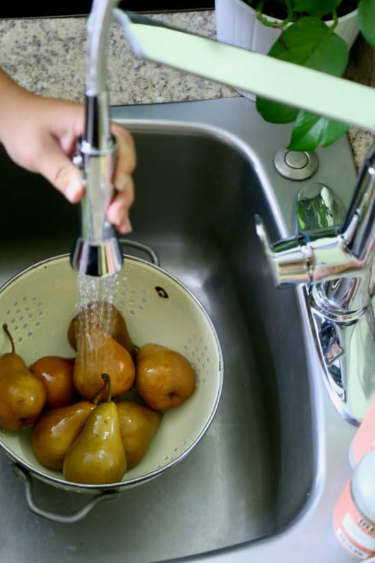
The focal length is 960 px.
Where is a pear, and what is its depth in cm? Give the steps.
Location: (97, 448)
Endpoints: (87, 483), (109, 378)
Apparent size = √((109 − 87)² + (483 − 378)²) = 107 px
Physical size ≈ 10.8 cm
Distance = focal length × physical size ÷ apparent size = 960 × 10.8 ÷ 107 = 96.9 cm
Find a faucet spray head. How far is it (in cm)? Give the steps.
Location: (96, 196)
Endpoints: (96, 275), (97, 96)
Apparent size = √((97 − 96)² + (275 − 96)²) = 179 px
Physical size ≈ 13.4 cm
Distance = focal length × physical size ÷ apparent size = 960 × 13.4 ÷ 179 = 71.9 cm
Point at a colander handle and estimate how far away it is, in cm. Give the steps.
Location: (53, 515)
Endpoints: (15, 473), (114, 499)
Apparent size = √((114 − 15)² + (499 − 473)²) = 102 px
Physical size ≈ 10.4 cm
Distance = focal length × physical size ÷ apparent size = 960 × 10.4 ÷ 102 = 97.9 cm
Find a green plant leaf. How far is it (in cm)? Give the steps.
Location: (304, 53)
Endpoints: (264, 119), (327, 26)
Apparent size = √((327 − 264)² + (119 − 26)²) = 112 px
Physical size ≈ 11.0 cm
Distance = focal length × physical size ÷ apparent size = 960 × 11.0 ÷ 112 = 94.3 cm
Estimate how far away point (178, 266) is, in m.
1.213
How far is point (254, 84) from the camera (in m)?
0.724
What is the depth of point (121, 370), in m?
1.036
